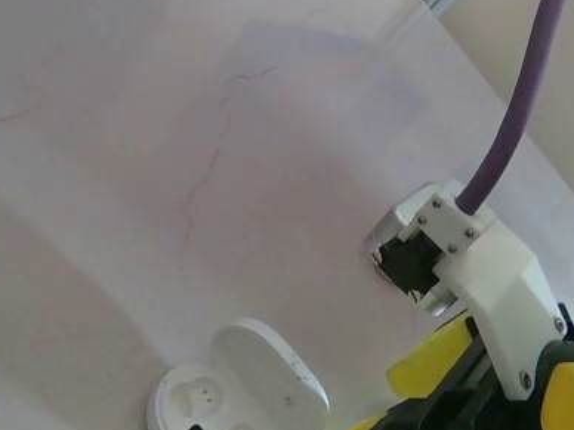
The camera sees pixel (x=531, y=362) at a depth of 21.0 centimetres.
The distance from the camera to pixel (x=8, y=64) comes out to 30.5 centimetres.
Measured from the camera, the farther of pixel (x=508, y=376) and pixel (x=88, y=284) is pixel (x=88, y=284).
The estimated distance from pixel (x=508, y=376) to pixel (x=8, y=64) is 28.5 centimetres.
